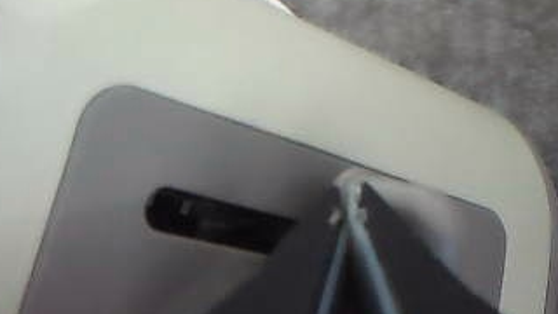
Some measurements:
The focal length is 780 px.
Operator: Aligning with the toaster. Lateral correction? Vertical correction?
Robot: Left by 4.5 centimeters and up by 1.8 centimeters.
